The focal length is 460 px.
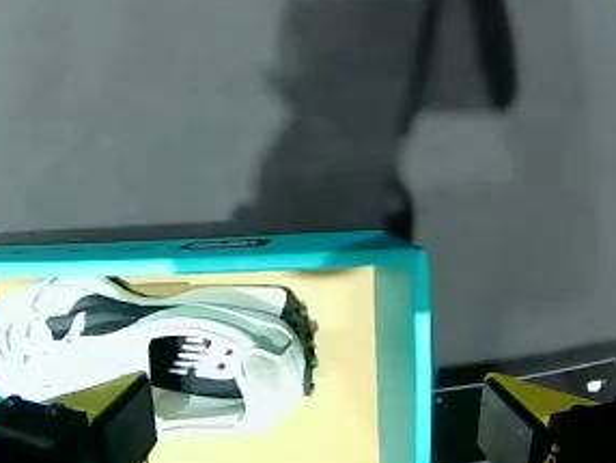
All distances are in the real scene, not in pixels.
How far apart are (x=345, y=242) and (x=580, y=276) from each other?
249 millimetres

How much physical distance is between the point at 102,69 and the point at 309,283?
0.25 meters

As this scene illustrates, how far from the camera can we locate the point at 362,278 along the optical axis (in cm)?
35.5

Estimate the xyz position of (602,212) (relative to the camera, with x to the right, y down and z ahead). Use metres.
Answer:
(0.267, -0.016, 0.353)

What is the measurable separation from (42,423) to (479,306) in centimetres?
35.0

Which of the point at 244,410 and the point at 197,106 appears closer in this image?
the point at 244,410

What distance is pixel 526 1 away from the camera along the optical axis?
34.0 centimetres

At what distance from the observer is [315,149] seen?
350 mm

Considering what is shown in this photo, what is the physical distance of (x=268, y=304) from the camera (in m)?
0.32

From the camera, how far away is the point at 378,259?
0.21 m

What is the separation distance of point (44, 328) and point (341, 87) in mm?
290

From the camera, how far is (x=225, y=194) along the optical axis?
1.155 feet

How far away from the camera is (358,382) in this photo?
36.0 cm

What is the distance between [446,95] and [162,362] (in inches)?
11.86

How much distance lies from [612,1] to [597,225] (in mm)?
231

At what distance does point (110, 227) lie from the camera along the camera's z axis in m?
0.35

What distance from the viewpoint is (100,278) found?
31.0 cm

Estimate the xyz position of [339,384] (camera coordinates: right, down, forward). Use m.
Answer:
(0.024, 0.126, 0.360)

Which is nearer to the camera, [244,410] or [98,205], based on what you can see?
[244,410]

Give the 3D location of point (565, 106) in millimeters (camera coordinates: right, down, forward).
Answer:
(227, -110, 347)

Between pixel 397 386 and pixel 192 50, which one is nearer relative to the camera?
pixel 397 386
